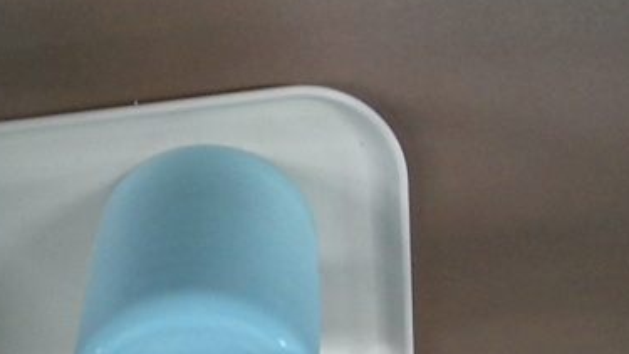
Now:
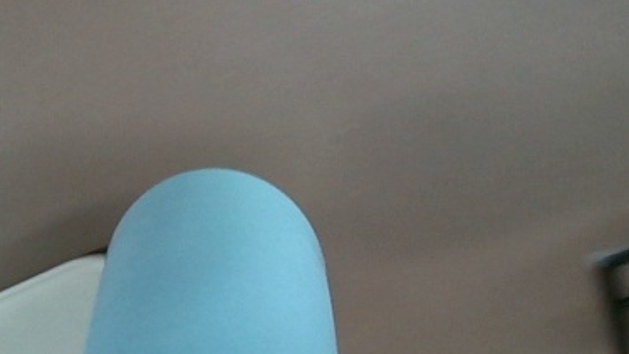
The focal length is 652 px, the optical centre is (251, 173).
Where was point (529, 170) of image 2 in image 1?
out of view
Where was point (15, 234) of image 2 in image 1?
[210, 3]
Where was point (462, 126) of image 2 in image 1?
out of view
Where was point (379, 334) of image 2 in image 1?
out of view
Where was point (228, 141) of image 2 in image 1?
out of view
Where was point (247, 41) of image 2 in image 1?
out of view
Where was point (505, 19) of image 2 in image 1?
out of view
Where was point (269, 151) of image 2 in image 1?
out of view
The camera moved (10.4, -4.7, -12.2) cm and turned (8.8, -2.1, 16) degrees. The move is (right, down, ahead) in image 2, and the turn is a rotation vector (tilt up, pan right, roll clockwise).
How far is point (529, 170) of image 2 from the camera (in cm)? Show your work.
In image 1: out of view, so can't triangulate
Estimated depth ≈ 34.4 cm
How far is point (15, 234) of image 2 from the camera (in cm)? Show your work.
In image 1: (210, 3)
Lens distortion: small
With the camera's turn undone = (210, 3) rotated by (-8.8, 2.1, -16) degrees = (204, 120)
Shift in x = 204 − 15 = 189 px
Pixels from centre = 204 − 251 = -47 px
Depth = (focal length × move right − pixels from centre × move ahead) ÷ shift = (652 × 10.4 − (-47) × (-12.2)) ÷ 189 = (6780.8 − 573.4) ÷ 189 = 6207.4 ÷ 189 = 32.8 cm
